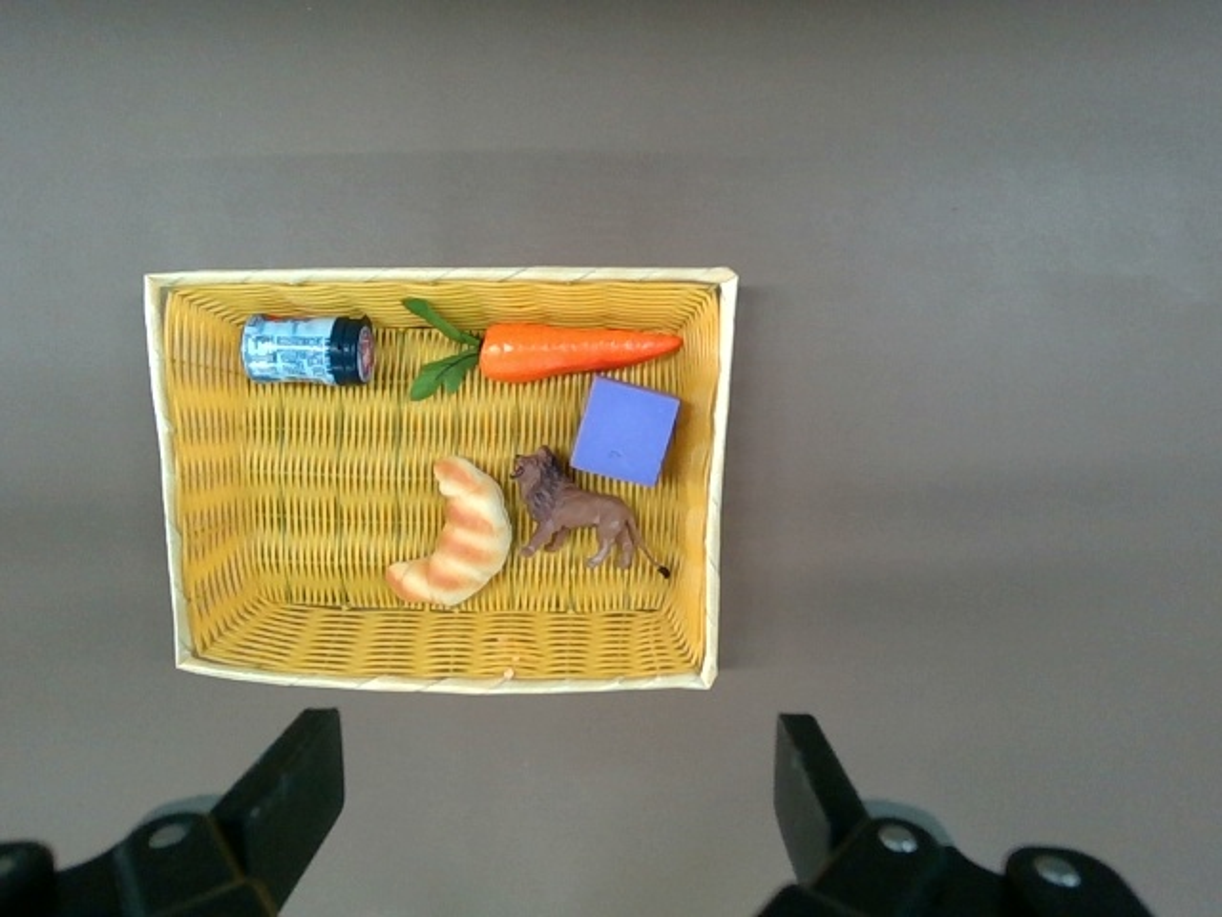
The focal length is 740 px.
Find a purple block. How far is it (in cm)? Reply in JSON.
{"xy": [625, 430], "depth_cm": 49.5}
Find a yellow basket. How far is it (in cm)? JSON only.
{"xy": [298, 488], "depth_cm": 56.0}
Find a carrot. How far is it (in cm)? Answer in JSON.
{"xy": [516, 352], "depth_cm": 51.4}
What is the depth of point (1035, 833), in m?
0.598
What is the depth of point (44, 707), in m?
0.592
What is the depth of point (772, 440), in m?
0.556
